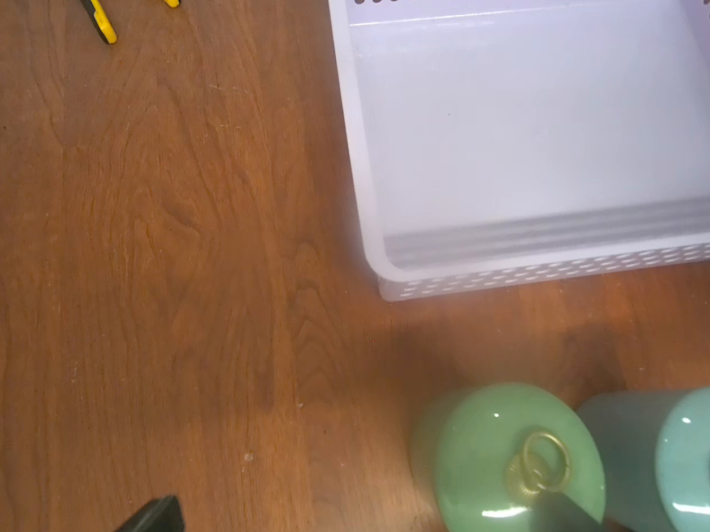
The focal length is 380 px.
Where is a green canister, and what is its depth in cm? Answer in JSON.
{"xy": [501, 444], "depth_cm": 16.8}
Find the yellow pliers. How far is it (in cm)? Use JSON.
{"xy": [98, 18], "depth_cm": 31.0}
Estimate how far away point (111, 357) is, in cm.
26.2
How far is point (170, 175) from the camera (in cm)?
29.4
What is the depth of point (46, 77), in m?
0.312
